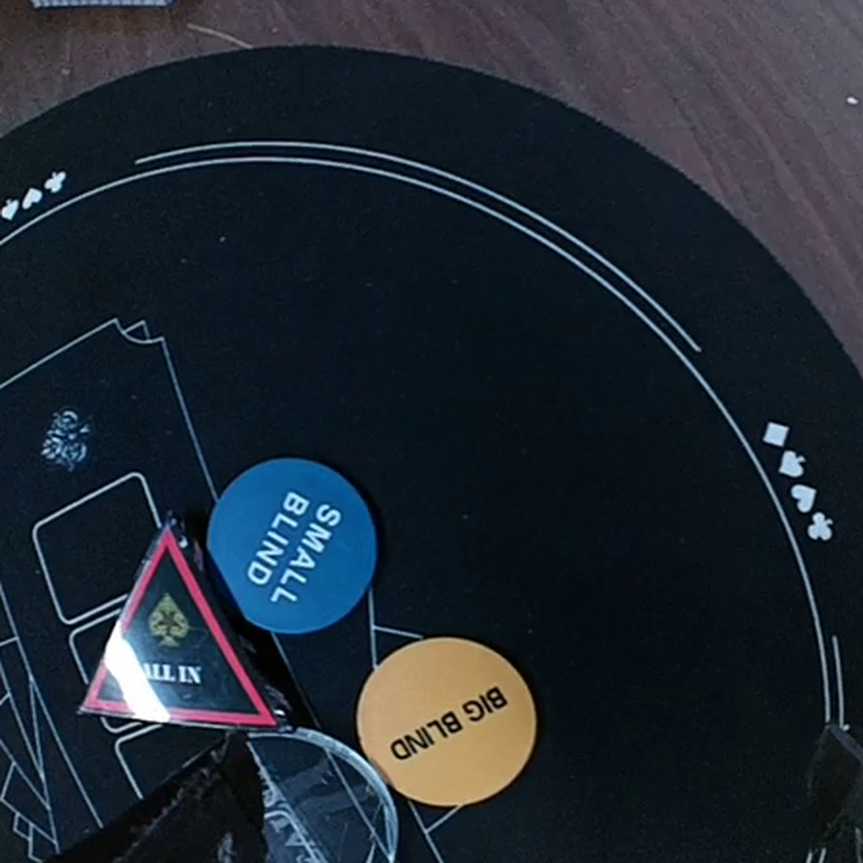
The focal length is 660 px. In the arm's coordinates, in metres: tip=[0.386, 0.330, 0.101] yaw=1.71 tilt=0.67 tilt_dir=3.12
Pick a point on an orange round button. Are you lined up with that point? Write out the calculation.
Orange round button: pixel (447, 707)
Spot straight below the gripper: (505, 705)
Error right in the image ≈ -0.015 m
Error up in the image ≈ -0.001 m
Image right, in the arm's axes = (cos(yaw), sin(yaw)) = (cos(1.71), sin(1.71)) = (-0.139, 0.990)
Image up, in the arm's axes = (-sin(yaw), cos(yaw)) = (-0.990, -0.139)
Move = error right × image right + error up × image up = -0.015 × (-0.139, 0.990) + (-0.001) × (-0.990, -0.139) = (0.003, -0.015) m
New position = tip + move = (0.386, 0.330) + (0.003, -0.015) = (0.389, 0.315) m
Length of the move = √(0.003² + (-0.015)²) = 0.015 m
Lined up (within 0.02 m)? 0.015 < 0.02, so yes
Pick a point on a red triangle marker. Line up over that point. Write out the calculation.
Red triangle marker: pixel (172, 667)
Spot straight below the gripper: (505, 705)
Error right in the image ≈ -0.091 m
Error up in the image ≈ 0.008 m
Image right, in the arm's axes = (cos(yaw), sin(yaw)) = (cos(1.71), sin(1.71)) = (-0.139, 0.990)
Image up, in the arm's axes = (-sin(yaw), cos(yaw)) = (-0.990, -0.139)
Move = error right × image right + error up × image up = -0.091 × (-0.139, 0.990) + 0.008 × (-0.990, -0.139) = (0.005, -0.091) m
New position = tip + move = (0.386, 0.330) + (0.005, -0.091) = (0.391, 0.239) m
Length of the move = √(0.005² + (-0.091)²) = 0.091 m
Lined up before the move (within 0.02 m)? 0.091 ≥ 0.02, so no
